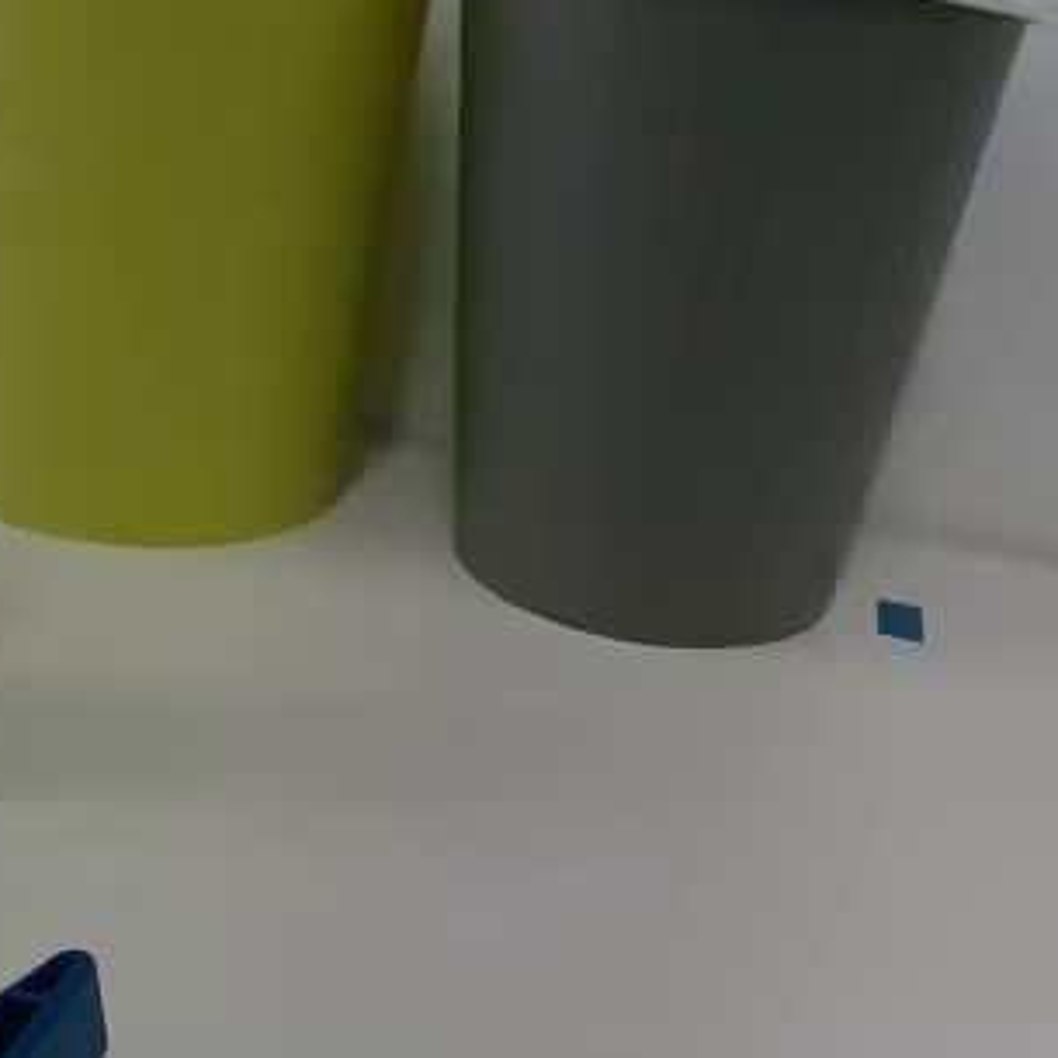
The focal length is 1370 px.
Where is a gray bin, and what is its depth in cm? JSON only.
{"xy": [698, 275], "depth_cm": 43.6}
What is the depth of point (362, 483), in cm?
60.1
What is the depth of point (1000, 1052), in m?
0.323
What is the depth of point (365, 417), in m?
0.657
